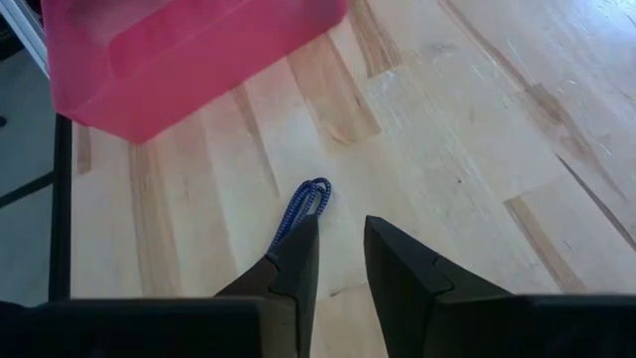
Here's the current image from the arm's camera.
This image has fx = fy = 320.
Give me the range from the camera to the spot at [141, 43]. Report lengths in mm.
353 mm.
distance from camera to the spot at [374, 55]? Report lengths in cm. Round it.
27 cm.
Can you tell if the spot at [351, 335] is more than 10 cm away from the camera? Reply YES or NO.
YES.
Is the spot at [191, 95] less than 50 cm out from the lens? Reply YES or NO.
YES.
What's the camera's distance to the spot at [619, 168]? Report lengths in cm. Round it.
19 cm.
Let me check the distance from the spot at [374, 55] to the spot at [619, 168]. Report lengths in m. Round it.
0.18 m.
